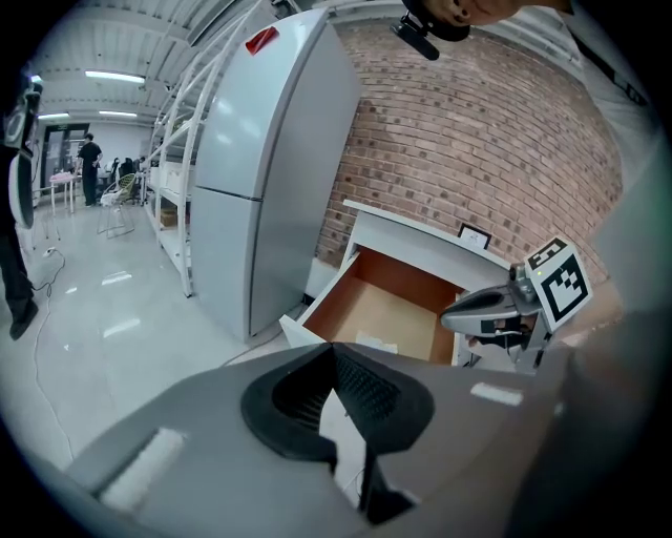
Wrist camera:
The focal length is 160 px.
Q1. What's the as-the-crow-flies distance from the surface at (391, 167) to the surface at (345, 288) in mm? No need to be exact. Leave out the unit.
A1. 752

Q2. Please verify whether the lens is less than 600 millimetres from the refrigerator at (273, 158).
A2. Yes.

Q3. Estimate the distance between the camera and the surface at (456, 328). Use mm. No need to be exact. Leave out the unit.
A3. 174

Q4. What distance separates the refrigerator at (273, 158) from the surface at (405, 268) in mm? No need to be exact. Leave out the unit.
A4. 525

